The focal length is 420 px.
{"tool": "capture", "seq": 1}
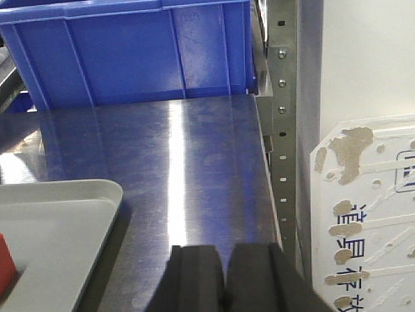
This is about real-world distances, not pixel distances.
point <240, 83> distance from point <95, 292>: 39.8 centimeters.
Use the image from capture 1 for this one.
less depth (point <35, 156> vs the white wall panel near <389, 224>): Point <35, 156>.
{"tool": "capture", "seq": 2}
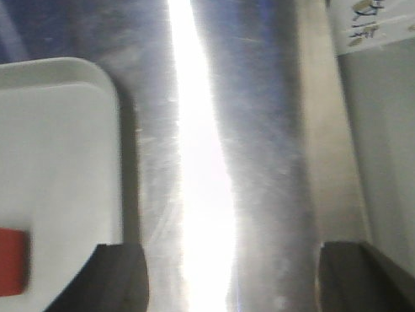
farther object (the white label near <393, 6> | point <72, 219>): The white label near <393, 6>.
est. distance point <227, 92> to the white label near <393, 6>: 88.5 centimeters.
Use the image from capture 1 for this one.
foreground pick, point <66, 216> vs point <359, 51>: Point <66, 216>.
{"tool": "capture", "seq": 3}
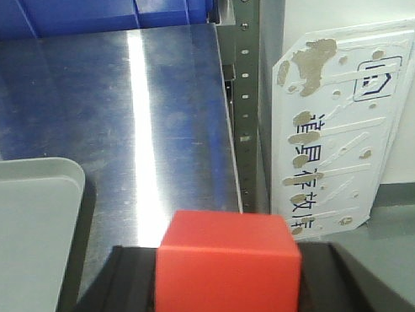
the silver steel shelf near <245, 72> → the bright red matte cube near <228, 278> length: 68.0 centimeters.
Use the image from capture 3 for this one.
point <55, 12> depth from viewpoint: 54.5 centimeters.
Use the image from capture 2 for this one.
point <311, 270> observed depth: 21.7 centimeters.
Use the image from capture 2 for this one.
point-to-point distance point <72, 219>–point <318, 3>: 19.6 centimeters.
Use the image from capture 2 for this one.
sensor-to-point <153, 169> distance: 24.8 centimeters.
